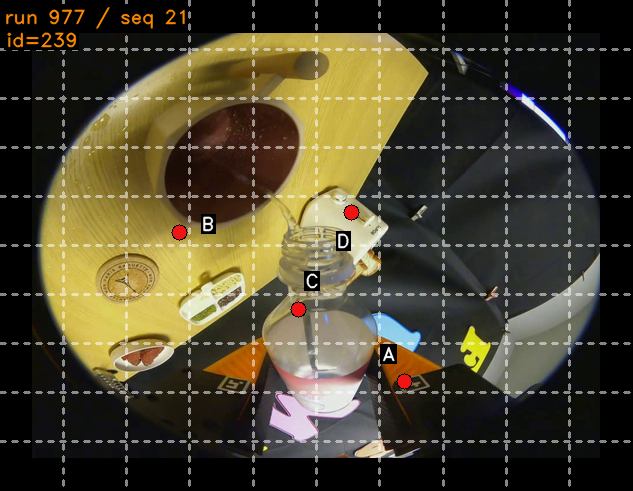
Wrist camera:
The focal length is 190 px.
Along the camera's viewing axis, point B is 19.3 centimetres out.
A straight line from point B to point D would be 31.3 centimetres long.
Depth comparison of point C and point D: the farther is point D.
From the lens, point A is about 5.9 centimetres away.
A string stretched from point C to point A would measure 6.6 centimetres.
